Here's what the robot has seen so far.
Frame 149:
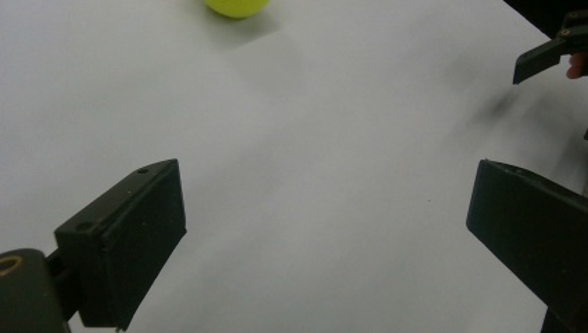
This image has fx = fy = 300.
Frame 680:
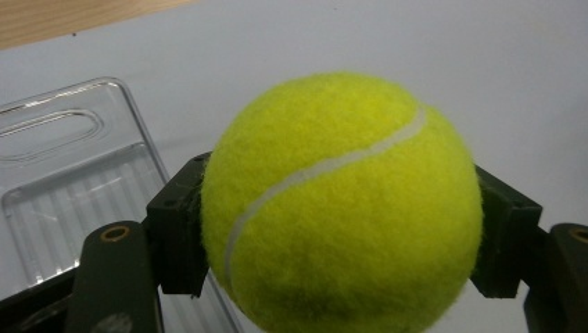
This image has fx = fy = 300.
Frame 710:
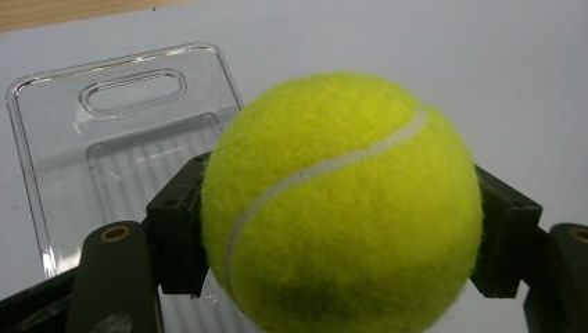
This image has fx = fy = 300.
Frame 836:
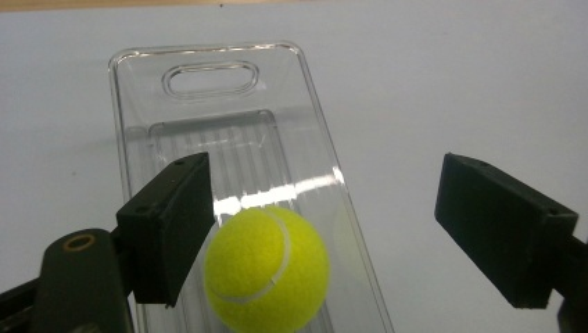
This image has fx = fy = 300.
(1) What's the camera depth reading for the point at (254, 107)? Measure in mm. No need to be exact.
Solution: 239mm
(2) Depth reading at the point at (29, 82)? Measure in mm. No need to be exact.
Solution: 212mm
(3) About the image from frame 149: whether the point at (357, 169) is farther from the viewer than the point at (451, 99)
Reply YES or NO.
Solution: NO
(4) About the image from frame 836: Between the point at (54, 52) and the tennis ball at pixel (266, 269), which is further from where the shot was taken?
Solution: The point at (54, 52)
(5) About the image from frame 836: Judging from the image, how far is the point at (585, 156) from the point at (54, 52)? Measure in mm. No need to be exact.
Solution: 490mm
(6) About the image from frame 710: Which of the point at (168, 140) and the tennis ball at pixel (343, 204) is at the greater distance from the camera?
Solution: The point at (168, 140)
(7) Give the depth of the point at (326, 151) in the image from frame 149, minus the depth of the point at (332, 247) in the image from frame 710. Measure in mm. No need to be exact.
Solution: 166mm
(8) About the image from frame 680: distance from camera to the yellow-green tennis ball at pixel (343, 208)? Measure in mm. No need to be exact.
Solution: 55mm
